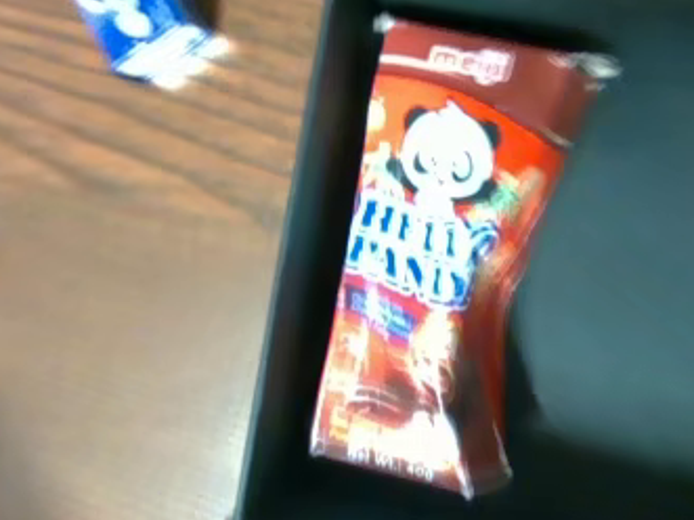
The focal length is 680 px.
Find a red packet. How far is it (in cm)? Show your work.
Pixel: (479, 101)
Edges: (419, 481), (500, 39)
Size in the image = √((500 - 419)² + (481 - 39)²) = 449 px
Physical size ≈ 14.0 cm
Depth = focal length × physical size / size in the image = 680 × 14.0 / 449 = 21.2 cm
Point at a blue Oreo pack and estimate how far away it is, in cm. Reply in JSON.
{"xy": [152, 38], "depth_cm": 25.7}
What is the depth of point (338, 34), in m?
0.192
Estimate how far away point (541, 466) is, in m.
0.272
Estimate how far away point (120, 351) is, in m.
0.306
